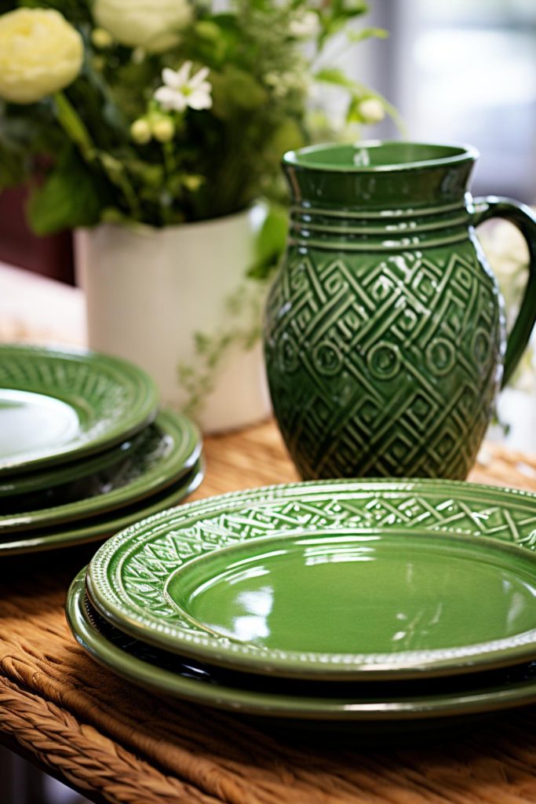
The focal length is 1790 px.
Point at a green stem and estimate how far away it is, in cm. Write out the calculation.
Pixel: (74, 126)
Opposite edges: (56, 93), (92, 158)
Size in the image = √((92 - 56)² + (158 - 93)²) = 74 px
True size ≈ 5.8 cm
Depth = focal length · true size / size in the image = 1790 · 5.8 / 74 = 140.3 cm
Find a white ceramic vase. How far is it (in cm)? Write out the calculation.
Pixel: (180, 312)
Opposite edges: (116, 225), (258, 422)
Size in the image = √((258 - 116)² + (422 - 225)²) = 243 px
True size ≈ 19.4 cm
Depth = focal length · true size / size in the image = 1790 · 19.4 / 243 = 142.9 cm
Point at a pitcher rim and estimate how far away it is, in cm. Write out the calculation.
Pixel: (390, 167)
Opposite edges: (282, 159), (478, 155)
Size in the image = √((478 - 282)² + (159 - 155)²) = 196 px
True size ≈ 12.9 cm
Depth = focal length · true size / size in the image = 1790 · 12.9 / 196 = 117.8 cm
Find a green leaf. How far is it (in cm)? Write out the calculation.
Pixel: (65, 198)
Opposite edges: (41, 234), (85, 166)
Size in the image = √((85 - 41)² + (234 - 166)²) = 81 px
True size ≈ 6.3 cm
Depth = focal length · true size / size in the image = 1790 · 6.3 / 81 = 139.2 cm
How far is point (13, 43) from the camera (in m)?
1.26
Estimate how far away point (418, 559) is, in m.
1.06
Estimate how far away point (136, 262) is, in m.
1.41
